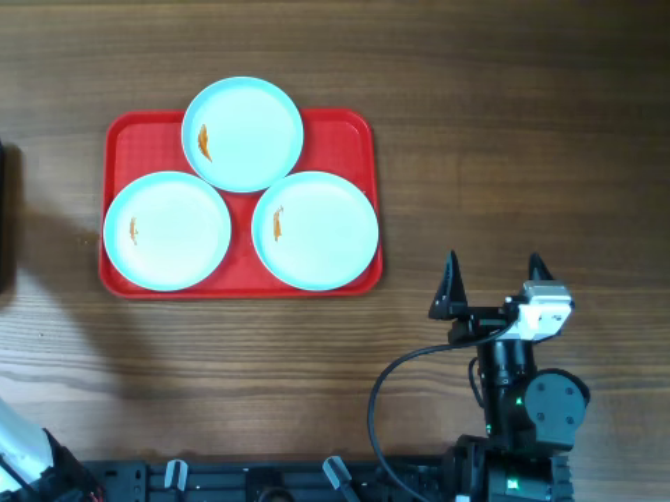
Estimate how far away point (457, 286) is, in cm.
70.0
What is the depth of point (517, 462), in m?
0.645
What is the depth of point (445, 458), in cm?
73.4
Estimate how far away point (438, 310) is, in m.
0.713
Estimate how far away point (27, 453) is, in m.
0.642
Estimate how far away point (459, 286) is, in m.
0.700
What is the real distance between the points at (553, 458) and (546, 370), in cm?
11.5
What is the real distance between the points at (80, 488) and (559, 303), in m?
0.570
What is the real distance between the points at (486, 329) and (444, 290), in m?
0.076
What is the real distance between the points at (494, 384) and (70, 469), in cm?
47.0
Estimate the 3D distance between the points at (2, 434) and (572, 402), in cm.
53.5
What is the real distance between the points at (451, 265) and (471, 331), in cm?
8.1
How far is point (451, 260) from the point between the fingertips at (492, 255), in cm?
5.6
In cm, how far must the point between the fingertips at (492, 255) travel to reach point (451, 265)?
5.9
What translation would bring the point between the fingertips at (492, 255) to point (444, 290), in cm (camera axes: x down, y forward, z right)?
4.0, -0.5, -5.7
